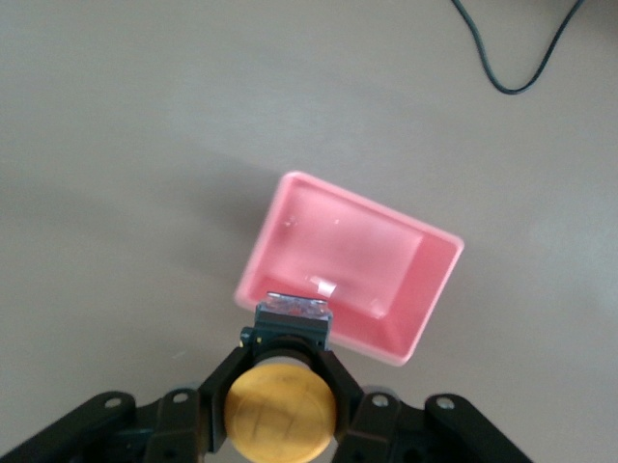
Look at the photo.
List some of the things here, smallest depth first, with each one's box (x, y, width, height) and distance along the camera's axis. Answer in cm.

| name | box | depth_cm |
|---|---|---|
| dark green cable | [451, 0, 133, 95] | 31.9 |
| pink plastic tray | [235, 172, 229, 194] | 35.3 |

